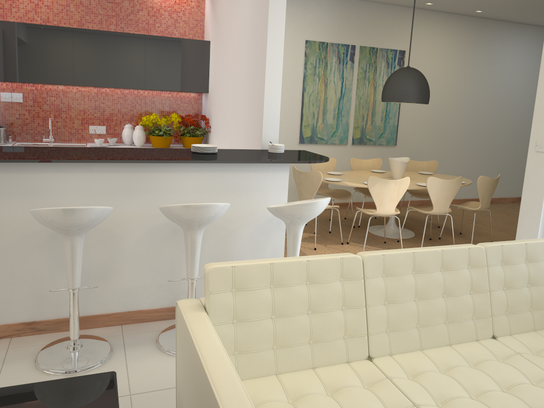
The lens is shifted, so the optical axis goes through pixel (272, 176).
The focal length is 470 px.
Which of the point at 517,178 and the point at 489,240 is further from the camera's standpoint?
the point at 517,178

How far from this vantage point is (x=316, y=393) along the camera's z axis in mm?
1995

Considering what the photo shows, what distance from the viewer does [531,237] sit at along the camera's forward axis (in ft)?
15.7

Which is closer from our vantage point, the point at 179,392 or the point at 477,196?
the point at 179,392

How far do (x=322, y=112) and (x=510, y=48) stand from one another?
376cm

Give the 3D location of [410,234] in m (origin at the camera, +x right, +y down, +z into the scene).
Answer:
(1.83, 0.77, 6.23)

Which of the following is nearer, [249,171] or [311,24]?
[249,171]

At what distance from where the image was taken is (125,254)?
10.9ft

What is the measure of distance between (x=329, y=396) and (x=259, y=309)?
1.53 feet

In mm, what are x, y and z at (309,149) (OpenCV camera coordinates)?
(576, -405, 7133)

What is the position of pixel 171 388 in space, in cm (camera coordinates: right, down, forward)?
(-57, 121, 269)

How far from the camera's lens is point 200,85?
19.8ft

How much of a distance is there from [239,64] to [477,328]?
3331 millimetres

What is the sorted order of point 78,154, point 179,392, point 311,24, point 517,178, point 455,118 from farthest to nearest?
point 517,178 → point 455,118 → point 311,24 → point 78,154 → point 179,392

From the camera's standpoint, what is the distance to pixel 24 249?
3.08 meters

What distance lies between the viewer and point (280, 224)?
3703 millimetres

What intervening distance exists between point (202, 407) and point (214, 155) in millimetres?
2205

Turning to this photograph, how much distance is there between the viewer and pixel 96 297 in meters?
3.29

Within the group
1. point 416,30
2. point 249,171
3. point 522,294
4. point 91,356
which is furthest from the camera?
point 416,30

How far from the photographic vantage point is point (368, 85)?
7281mm

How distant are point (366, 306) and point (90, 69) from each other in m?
4.58

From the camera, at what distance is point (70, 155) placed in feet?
10.4

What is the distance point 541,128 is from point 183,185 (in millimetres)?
3608
